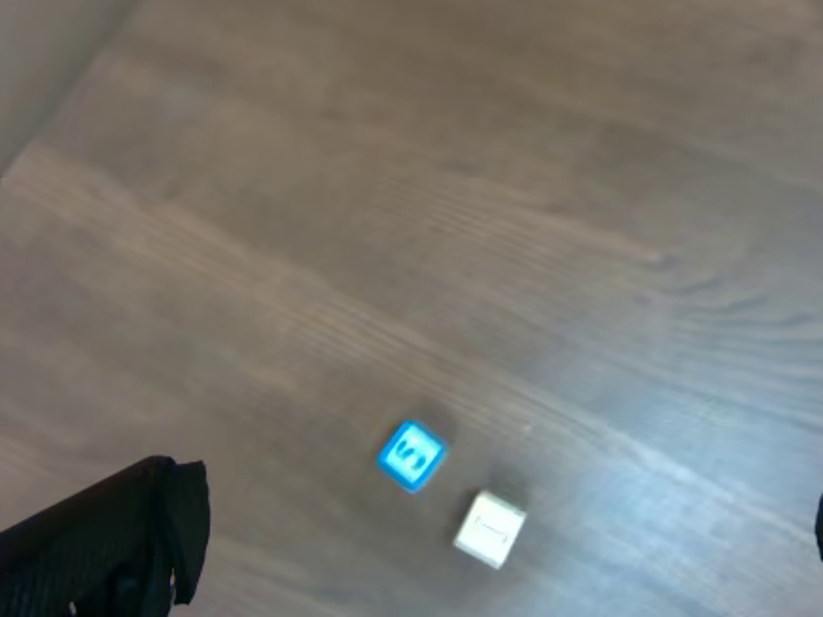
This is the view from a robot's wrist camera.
Prompt: Left or right of the gripper: the blue cube?
Response: Left

Prompt: What's the approach distance from the fingertips to the blue cube?
Response: 20.4 centimeters

